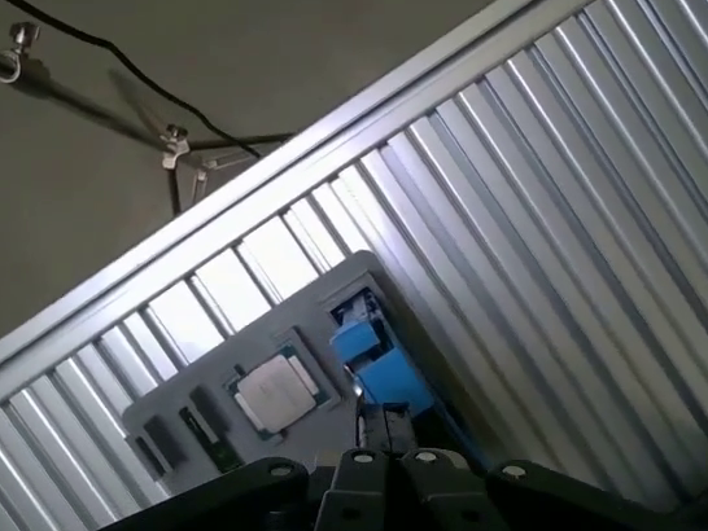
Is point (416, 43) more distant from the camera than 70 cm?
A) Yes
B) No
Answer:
A
